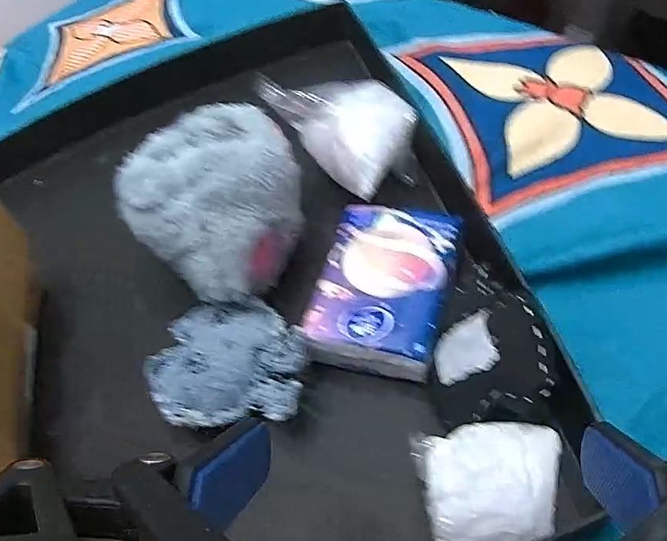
[request] Camera-to-black tray at pixel (112, 273) range in cm? Just the number.
[reply] 27.3
[request] Camera-to-spot at pixel (326, 15) range in cm? Just the number.
[reply] 34.3
[request] Camera-to-spot at pixel (457, 217) range in cm? Just the number.
[reply] 22.6
